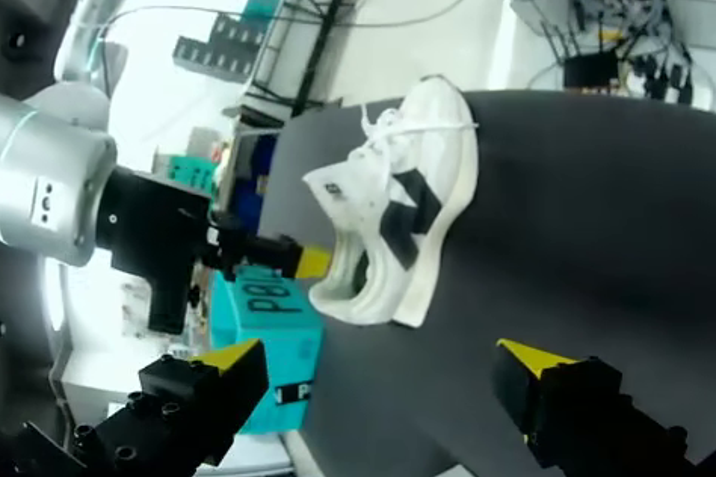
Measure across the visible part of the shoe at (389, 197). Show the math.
Actual size ~ 14.8 cm
Edges: (317, 169), (452, 222)
Size in pixels = sqrt((452 - 317)**2 + (222 - 169)**2) = 145 px
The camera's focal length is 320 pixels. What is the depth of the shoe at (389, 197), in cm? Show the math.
Distance = focal length * actual size / size in pixels = 320 * 14.8 / 145 = 32.7 cm
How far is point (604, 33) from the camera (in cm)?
69.6
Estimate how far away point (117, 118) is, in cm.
209.2
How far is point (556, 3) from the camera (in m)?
0.681
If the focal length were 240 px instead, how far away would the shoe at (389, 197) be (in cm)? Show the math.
Distance = focal length * actual size / size in pixels = 240 * 14.8 / 145 = 24.5 cm
